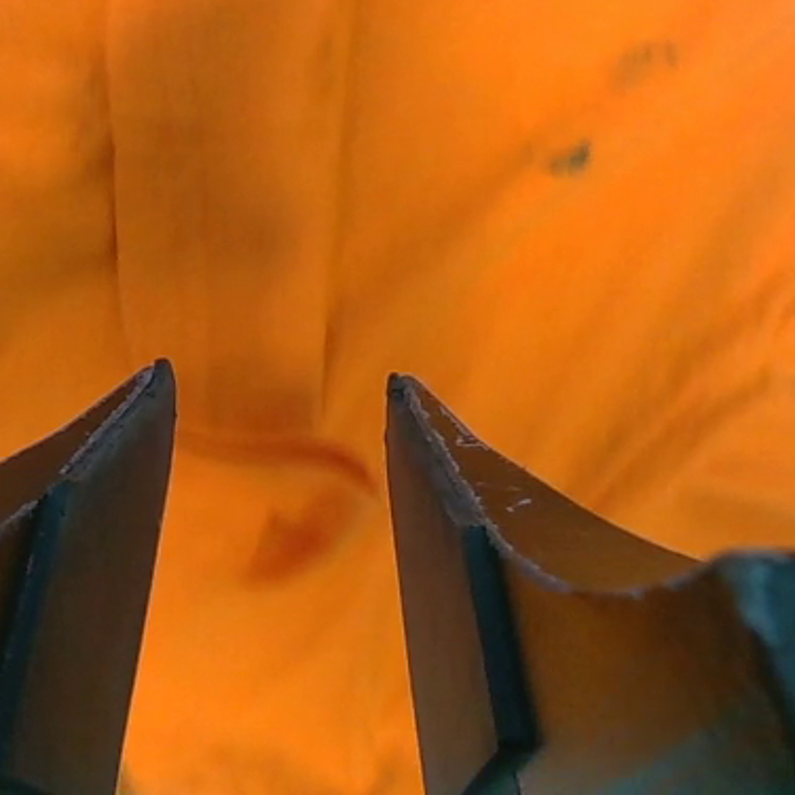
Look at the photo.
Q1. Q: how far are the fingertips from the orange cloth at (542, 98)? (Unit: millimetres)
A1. 119 millimeters

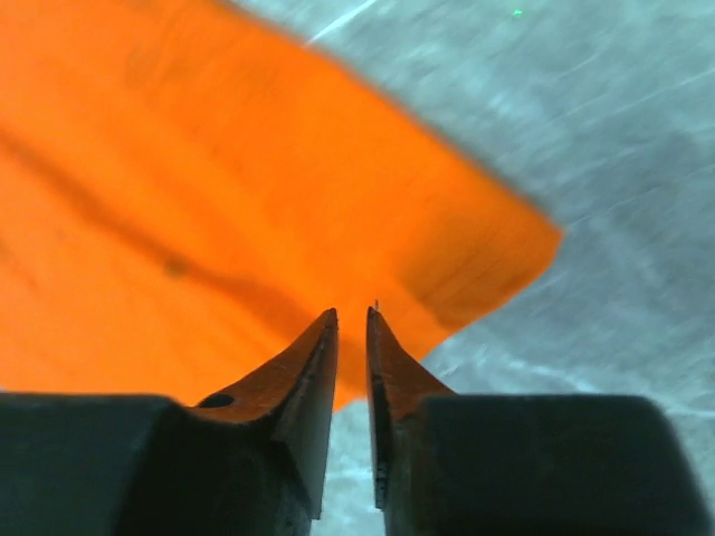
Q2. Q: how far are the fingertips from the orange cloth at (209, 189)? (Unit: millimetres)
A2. 79 millimeters

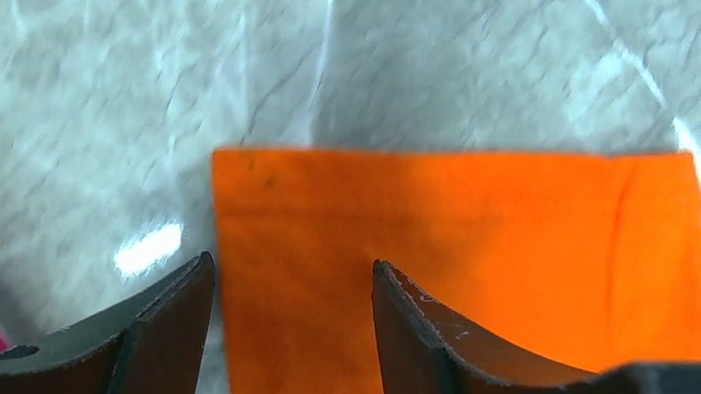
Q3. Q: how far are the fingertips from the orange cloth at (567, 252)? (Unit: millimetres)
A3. 94 millimeters

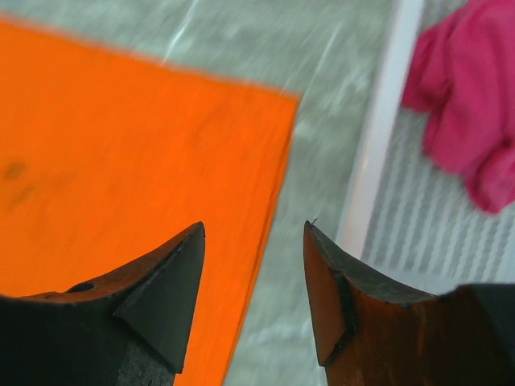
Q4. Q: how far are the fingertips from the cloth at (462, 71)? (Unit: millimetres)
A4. 202 millimeters

